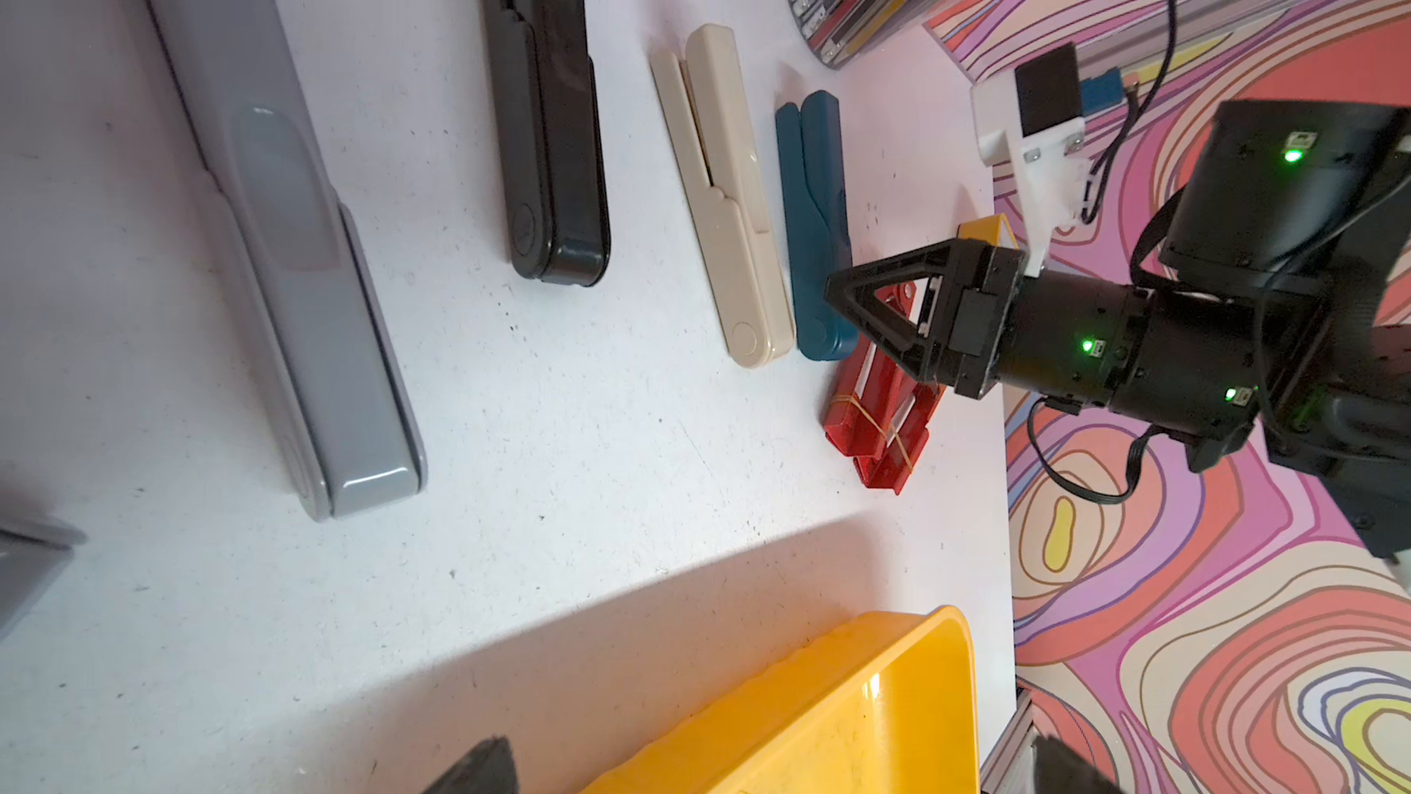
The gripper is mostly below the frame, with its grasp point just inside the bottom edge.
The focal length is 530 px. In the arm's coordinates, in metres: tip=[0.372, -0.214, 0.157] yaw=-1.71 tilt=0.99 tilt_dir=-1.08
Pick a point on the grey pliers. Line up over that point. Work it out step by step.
Grey pliers: pixel (315, 289)
Where the gripper would land: (452, 640)
Gap right in the picture ~ -0.045 m
Gap up in the picture ~ 0.094 m
Picture right, in the arm's axes = (cos(yaw), sin(yaw)) = (cos(-1.71), sin(-1.71)) = (-0.139, -0.990)
Picture up, in the arm's axes = (-sin(yaw), cos(yaw)) = (0.990, -0.139)
Move = gap right * picture right + gap up * picture up = -0.045 * (-0.139, -0.990) + 0.094 * (0.990, -0.139) = (0.099, 0.031) m
New position = tip + move = (0.372, -0.214) + (0.099, 0.031) = (0.471, -0.183) m
Length of the move = sqrt(0.099**2 + 0.031**2) = 0.104 m
Already lined up (within 0.02 m)? 0.104 >= 0.02, so no
